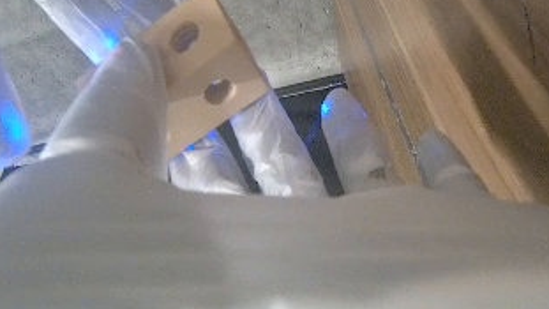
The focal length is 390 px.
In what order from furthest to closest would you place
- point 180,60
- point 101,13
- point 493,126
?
point 493,126 → point 101,13 → point 180,60

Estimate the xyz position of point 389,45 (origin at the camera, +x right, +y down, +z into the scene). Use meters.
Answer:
(0.114, -0.099, 0.386)

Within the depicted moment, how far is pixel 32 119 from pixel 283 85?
58.3 centimetres

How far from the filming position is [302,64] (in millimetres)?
921

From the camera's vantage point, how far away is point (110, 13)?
0.18m

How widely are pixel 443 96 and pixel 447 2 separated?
0.06 metres

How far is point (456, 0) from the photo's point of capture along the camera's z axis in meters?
0.21

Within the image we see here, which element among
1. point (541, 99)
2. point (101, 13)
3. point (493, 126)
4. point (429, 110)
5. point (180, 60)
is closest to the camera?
point (180, 60)

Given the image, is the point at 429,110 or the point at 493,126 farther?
the point at 429,110

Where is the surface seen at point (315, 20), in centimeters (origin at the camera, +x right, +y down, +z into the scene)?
(8.9, -26.2, 84.7)

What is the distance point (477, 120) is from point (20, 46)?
34.45 inches

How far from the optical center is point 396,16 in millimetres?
343

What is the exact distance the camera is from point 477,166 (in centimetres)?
22.6

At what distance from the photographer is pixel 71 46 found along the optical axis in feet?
2.71

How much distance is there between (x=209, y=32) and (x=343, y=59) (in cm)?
67.4

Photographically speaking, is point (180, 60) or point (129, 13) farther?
point (129, 13)

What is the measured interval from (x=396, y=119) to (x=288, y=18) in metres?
0.48

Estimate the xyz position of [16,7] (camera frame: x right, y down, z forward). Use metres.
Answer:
(-0.468, -0.244, 0.761)

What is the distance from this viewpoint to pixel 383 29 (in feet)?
1.30

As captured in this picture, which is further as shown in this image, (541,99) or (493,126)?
(493,126)

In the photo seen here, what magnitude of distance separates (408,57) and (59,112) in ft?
2.83

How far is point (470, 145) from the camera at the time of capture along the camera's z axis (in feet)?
0.75

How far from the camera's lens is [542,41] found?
0.468ft
